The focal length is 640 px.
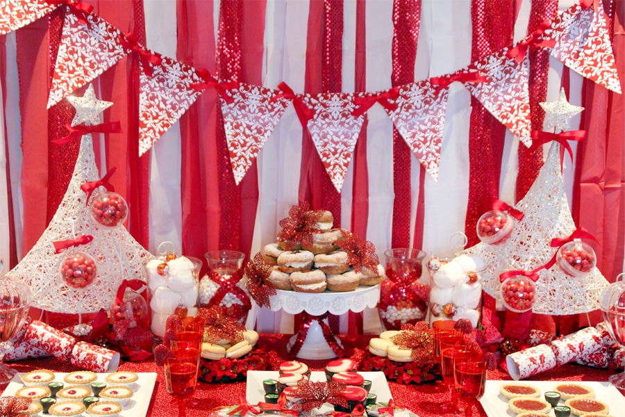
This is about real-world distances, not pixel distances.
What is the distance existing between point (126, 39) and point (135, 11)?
11 cm

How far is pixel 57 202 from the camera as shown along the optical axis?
7.09ft

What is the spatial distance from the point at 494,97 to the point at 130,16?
1239 mm

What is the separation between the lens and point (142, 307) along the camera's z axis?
2.03m

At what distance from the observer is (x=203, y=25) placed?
214 cm

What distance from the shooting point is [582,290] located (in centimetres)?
201

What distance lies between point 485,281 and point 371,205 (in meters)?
0.46

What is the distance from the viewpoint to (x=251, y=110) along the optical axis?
2178mm

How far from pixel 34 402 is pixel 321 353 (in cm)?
83

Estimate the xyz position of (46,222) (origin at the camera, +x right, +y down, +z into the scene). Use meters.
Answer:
(-0.90, 0.05, 2.18)

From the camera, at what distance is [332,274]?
1.91 metres

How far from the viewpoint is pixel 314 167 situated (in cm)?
223

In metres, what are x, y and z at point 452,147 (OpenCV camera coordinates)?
(0.48, -0.21, 2.22)

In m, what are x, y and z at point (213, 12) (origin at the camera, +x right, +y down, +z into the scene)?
(-0.33, -0.65, 2.14)

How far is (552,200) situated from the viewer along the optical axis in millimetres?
2070

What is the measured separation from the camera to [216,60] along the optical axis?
2164 millimetres

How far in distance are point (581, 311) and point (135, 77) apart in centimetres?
162

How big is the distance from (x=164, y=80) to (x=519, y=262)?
1.31 metres
